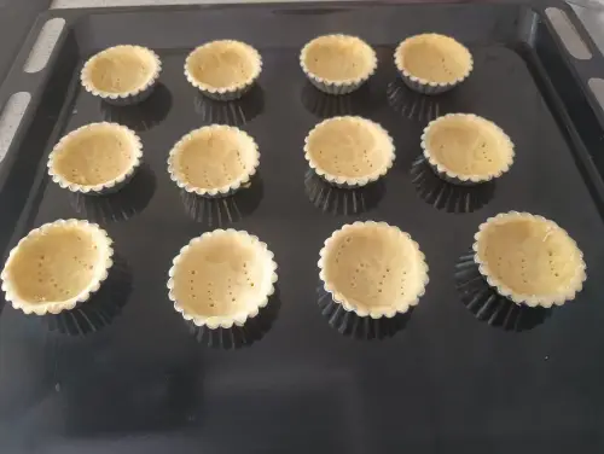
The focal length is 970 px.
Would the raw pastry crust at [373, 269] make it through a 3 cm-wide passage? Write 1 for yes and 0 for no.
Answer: 0
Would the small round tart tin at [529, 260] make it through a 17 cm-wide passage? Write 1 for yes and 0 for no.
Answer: 1
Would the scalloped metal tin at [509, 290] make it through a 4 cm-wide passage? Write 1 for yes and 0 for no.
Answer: 0
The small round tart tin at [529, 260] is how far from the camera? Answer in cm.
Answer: 60.7 cm.
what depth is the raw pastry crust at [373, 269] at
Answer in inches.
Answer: 23.8 in.
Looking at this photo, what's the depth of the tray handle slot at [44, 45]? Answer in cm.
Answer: 70.9 cm.
